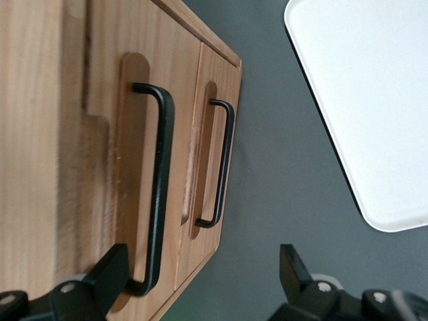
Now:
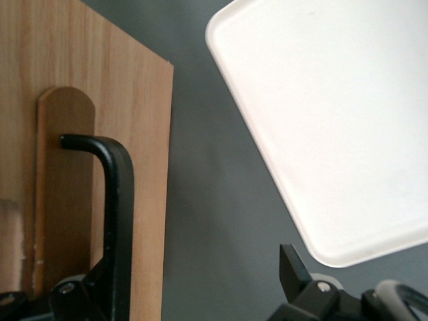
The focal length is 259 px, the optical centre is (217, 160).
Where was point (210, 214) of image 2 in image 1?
[271, 178]
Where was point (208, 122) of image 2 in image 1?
[278, 95]
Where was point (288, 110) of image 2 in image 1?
[357, 88]
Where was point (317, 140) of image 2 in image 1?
[382, 118]
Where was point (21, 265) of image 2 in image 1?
moved
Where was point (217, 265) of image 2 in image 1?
[273, 224]
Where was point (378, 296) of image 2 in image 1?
on the gripper
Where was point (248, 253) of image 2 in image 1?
[304, 214]
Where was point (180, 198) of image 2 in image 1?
[244, 163]
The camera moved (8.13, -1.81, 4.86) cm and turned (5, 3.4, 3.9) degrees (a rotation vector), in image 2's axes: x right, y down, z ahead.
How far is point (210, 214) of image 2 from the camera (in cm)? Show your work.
Same point in image 1: (271, 178)
Lens distortion: small
Corrected for the turn = (271, 178) rotated by (-5, -3.4, -3.9) degrees = (257, 197)
Shift in x = 257 - 210 = 47 px
Pixels from centre = 257 - 217 = 40 px
Depth = (focal length * move right - pixels from centre * move ahead) / shift = (259 * 8.13 - 40 * 4.86) / 47 = (2105.67 - 194.4) / 47 = 1911.27 / 47 = 40.7 cm
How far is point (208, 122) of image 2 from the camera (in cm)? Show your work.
Same point in image 1: (278, 95)
Lens distortion: small
Corrected for the turn = (278, 95) rotated by (-5, -3.4, -3.9) degrees = (257, 116)
Shift in x = 257 - 208 = 49 px
Pixels from centre = 257 - 217 = 40 px
Depth = (focal length * move right - pixels from centre * move ahead) / shift = (259 * 8.13 - 40 * 4.86) / 49 = (2105.67 - 194.4) / 49 = 1911.27 / 49 = 39.0 cm
